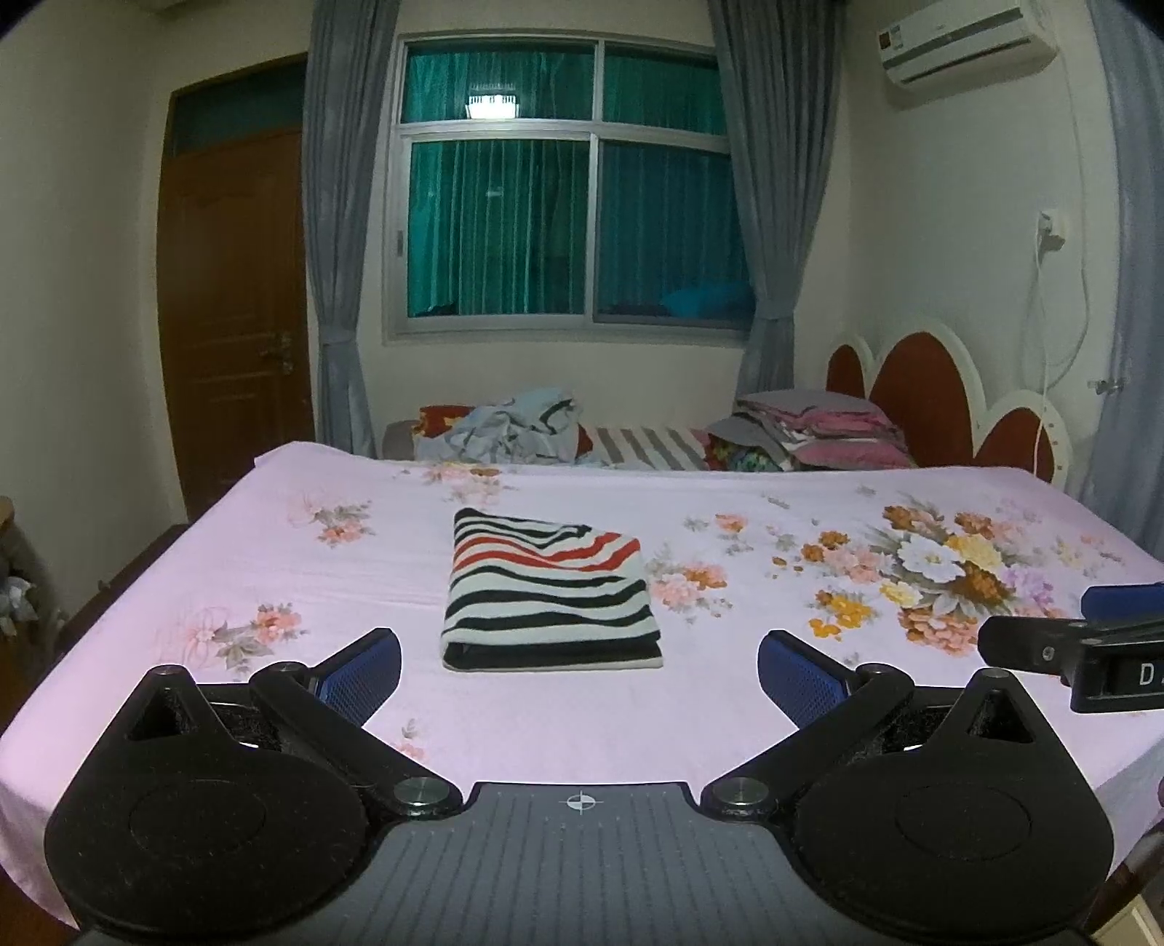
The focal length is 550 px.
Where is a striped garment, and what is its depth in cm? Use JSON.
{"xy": [550, 594], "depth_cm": 61.6}
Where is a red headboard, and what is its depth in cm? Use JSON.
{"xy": [938, 401], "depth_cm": 156.8}
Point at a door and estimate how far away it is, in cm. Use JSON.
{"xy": [233, 312], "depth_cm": 193.7}
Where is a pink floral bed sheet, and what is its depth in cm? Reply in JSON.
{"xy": [727, 690], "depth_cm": 51.0}
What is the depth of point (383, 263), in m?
2.017
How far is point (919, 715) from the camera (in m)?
0.078
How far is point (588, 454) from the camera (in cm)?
187.2
